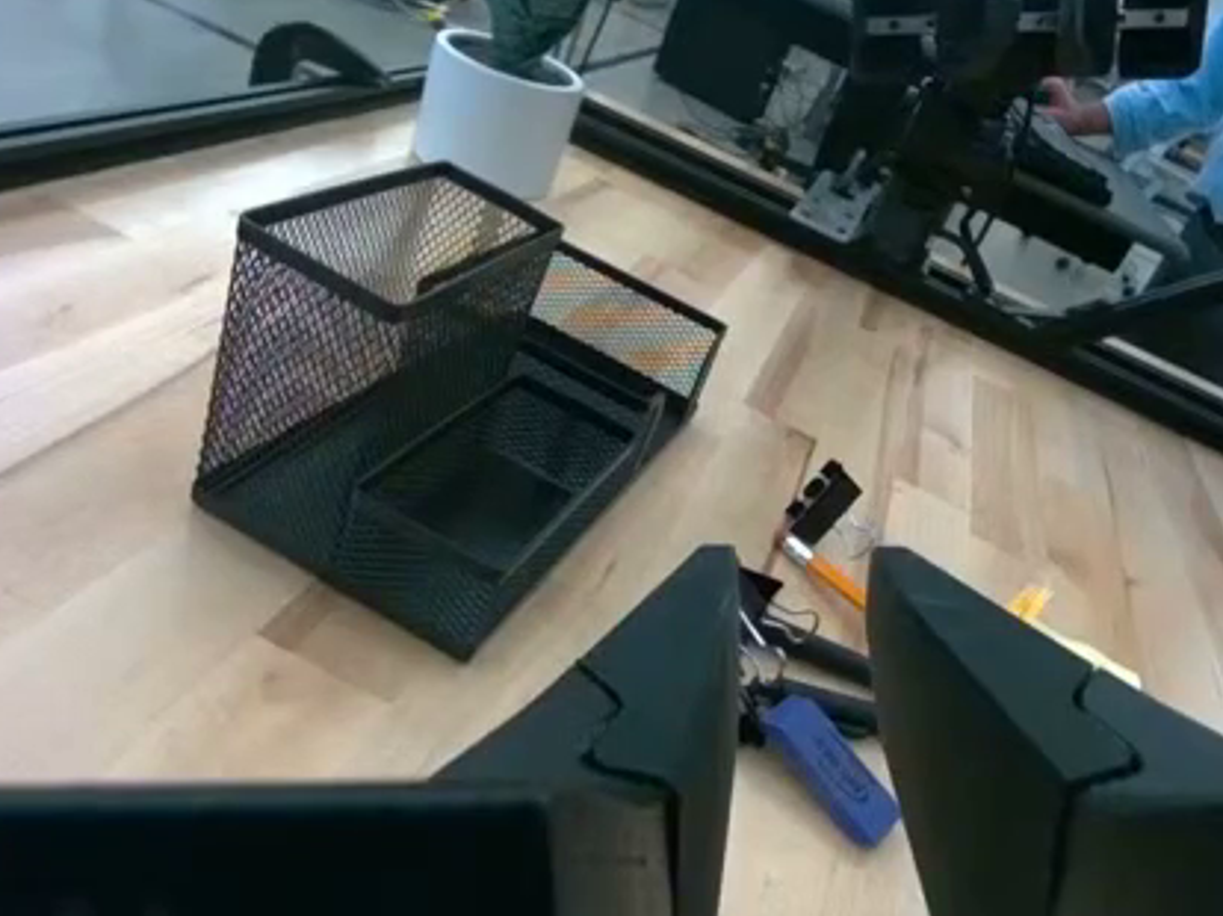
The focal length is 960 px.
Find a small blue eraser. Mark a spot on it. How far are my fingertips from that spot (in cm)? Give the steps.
Where the fingertips would meet: pixel (809, 587), depth ≈ 11.0 cm
Small blue eraser: pixel (802, 734), depth ≈ 30.2 cm
Ahead = object depth - fingertip depth = 30.2 - 11.0 = 19.2 cm
Right of the fingertips ≈ 1.6 cm
Down from the fingertips ≈ 8.0 cm
Total distance = √(ahead² + right² + down²) = √(19.2² + 1.6² + 8.0²) = 20.9 cm
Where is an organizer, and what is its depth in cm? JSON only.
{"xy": [459, 376], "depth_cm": 34.2}
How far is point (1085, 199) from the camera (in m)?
1.125
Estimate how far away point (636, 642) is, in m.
0.080
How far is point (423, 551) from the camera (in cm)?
30.4
